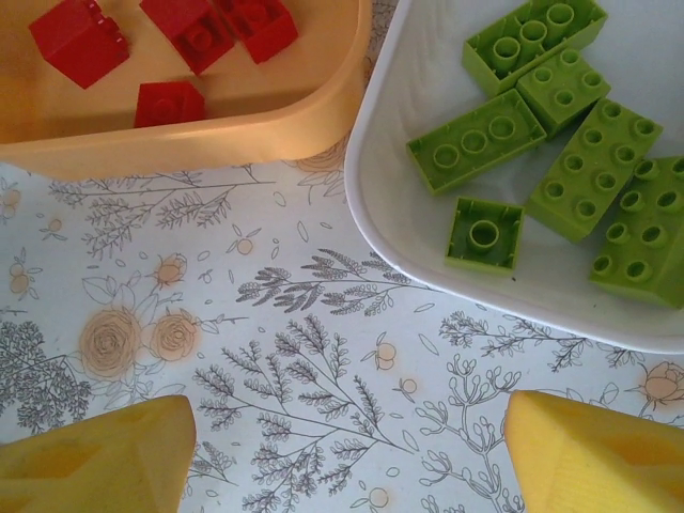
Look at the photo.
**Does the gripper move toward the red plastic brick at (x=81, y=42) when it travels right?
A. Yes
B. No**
B.

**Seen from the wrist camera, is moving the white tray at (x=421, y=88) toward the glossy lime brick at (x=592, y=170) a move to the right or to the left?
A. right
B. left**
A.

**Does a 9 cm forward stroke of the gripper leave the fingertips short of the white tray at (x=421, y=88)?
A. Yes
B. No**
A.

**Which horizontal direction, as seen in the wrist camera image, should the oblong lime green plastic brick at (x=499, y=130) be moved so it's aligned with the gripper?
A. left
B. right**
A.

